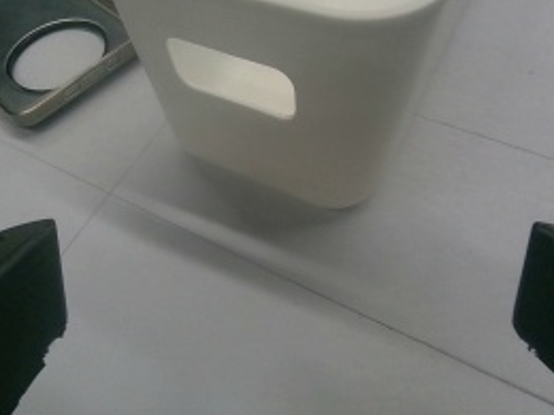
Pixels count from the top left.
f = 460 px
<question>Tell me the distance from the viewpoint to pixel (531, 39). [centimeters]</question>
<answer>Estimated at 22.6 cm.</answer>
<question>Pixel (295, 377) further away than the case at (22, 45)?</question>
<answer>no</answer>
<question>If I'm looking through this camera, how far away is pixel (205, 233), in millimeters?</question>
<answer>Pixel (205, 233) sits about 180 mm away.</answer>
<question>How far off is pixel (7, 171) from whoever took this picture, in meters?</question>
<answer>It's about 0.200 m away.</answer>
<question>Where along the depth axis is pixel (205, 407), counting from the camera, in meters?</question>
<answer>The depth is 0.149 m.</answer>
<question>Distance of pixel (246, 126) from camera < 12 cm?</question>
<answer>no</answer>
